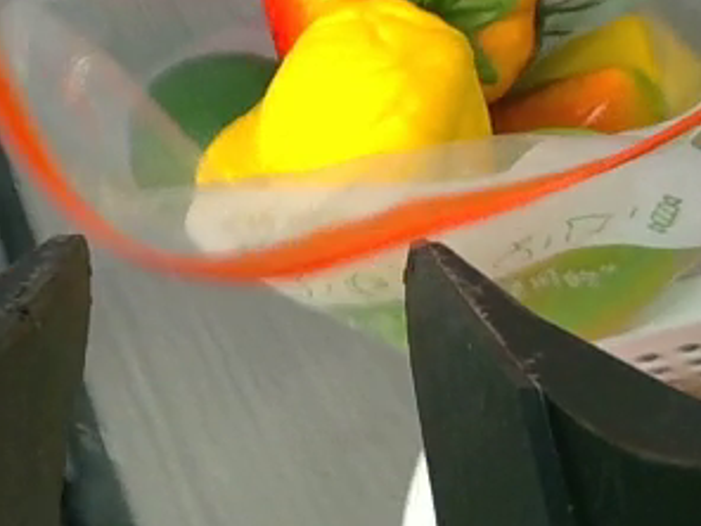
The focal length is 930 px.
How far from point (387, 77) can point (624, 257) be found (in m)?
0.063

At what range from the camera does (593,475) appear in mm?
71

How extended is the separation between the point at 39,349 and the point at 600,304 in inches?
5.51

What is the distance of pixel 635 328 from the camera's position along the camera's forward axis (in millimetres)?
258

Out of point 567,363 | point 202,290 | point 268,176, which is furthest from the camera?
point 202,290

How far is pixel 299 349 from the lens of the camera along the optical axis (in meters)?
0.405

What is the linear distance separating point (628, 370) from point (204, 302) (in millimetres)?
349

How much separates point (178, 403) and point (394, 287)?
0.807ft

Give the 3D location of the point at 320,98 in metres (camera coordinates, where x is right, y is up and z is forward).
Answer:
(-0.007, 0.036, 0.203)

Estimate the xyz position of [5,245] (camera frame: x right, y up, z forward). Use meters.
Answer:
(-0.195, 0.009, 0.512)

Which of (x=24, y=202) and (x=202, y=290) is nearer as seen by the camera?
(x=202, y=290)

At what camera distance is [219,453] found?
1.347ft

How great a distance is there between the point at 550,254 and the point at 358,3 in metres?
0.076

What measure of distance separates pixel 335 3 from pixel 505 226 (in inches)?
3.34

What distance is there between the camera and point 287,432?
39.8 centimetres

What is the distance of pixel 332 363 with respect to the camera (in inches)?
15.61

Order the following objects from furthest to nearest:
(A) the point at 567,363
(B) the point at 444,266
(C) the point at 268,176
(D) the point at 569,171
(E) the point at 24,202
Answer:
(E) the point at 24,202, (C) the point at 268,176, (D) the point at 569,171, (B) the point at 444,266, (A) the point at 567,363

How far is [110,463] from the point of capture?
1.457 feet

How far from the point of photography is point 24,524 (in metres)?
0.114

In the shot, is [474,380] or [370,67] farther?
[370,67]

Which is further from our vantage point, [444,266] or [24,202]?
[24,202]

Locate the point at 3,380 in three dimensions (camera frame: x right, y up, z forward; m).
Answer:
(-0.038, -0.013, 0.101)

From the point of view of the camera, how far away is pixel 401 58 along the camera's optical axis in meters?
0.203
